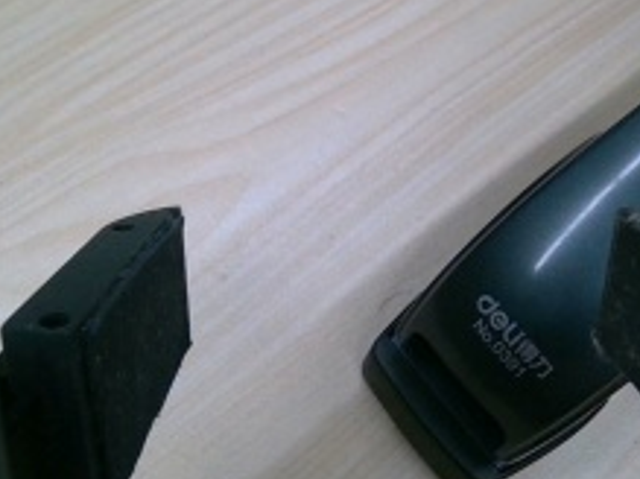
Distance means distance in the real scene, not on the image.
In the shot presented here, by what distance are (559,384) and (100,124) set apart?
158 mm

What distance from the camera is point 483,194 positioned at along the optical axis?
200 millimetres

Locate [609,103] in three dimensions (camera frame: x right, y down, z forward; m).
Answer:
(0.102, -0.048, 0.219)

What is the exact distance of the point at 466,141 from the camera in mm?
209

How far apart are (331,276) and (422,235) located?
0.031 metres

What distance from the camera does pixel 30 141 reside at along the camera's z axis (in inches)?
8.02

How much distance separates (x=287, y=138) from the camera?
207mm

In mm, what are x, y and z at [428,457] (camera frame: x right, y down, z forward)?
(27, 55, 158)

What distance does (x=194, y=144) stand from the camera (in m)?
0.205

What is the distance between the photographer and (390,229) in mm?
194

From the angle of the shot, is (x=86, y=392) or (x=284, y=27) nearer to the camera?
(x=86, y=392)

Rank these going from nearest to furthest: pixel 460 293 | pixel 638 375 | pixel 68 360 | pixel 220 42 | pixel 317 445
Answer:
pixel 68 360 < pixel 638 375 < pixel 460 293 < pixel 317 445 < pixel 220 42

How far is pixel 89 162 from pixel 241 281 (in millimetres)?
63

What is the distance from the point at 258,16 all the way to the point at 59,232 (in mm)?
104

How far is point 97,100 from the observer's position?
0.696 ft

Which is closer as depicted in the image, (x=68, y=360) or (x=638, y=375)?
(x=68, y=360)

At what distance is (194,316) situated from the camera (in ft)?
0.587

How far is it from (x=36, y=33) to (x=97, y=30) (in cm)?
2.0

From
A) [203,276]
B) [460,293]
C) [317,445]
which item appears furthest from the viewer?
[203,276]

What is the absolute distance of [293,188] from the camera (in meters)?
0.199

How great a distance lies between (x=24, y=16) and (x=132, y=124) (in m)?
0.062

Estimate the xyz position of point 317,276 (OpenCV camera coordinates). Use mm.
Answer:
(-1, 11, 186)
